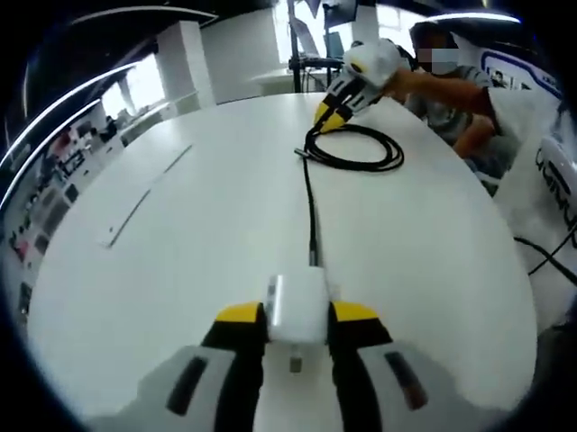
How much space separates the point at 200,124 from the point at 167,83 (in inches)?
174.95

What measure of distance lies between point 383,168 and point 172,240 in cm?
27.7

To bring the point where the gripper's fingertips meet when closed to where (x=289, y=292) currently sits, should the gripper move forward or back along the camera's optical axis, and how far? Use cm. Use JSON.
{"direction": "back", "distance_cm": 2.9}

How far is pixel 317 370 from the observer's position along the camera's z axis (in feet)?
0.31

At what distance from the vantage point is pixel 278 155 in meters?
0.28

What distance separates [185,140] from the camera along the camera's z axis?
419 millimetres

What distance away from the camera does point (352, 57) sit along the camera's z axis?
19.2 cm

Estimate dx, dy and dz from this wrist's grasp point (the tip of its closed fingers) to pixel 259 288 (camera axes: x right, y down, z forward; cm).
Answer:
(-2.3, 0.8, 1.7)

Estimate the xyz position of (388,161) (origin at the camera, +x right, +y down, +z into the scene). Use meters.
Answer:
(0.135, -0.075, 0.236)

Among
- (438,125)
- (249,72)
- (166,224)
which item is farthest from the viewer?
(249,72)

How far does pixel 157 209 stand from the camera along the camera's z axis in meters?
0.23

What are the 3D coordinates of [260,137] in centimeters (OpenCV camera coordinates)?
(-6.1, -15.0, 34.1)

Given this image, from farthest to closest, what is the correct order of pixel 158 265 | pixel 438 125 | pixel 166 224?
pixel 438 125 → pixel 166 224 → pixel 158 265

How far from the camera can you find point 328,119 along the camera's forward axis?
29.4cm

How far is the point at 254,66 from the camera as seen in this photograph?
3.52 metres

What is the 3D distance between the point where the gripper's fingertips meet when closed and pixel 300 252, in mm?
42

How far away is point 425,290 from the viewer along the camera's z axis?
0.12 meters

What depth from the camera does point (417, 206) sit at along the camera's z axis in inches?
7.08

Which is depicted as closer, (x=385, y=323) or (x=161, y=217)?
(x=385, y=323)

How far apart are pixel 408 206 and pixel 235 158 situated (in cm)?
26.0

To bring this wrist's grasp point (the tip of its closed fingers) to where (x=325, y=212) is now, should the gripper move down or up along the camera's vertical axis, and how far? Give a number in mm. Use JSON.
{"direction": "up", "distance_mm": 53}

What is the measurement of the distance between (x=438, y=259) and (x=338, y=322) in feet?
0.42

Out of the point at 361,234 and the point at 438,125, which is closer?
the point at 361,234

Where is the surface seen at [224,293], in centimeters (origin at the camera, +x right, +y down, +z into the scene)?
(-5.6, 6.5, 14.0)

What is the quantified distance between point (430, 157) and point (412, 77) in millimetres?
154

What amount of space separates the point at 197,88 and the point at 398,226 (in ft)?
14.95

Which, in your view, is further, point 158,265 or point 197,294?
point 158,265
